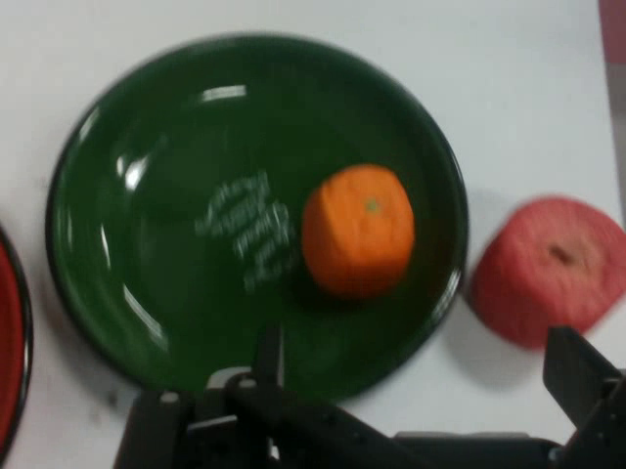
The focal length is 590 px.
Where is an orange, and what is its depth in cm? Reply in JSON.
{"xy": [357, 220], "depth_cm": 28.8}
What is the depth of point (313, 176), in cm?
34.6
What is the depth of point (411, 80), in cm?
38.9
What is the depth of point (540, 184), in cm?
36.4
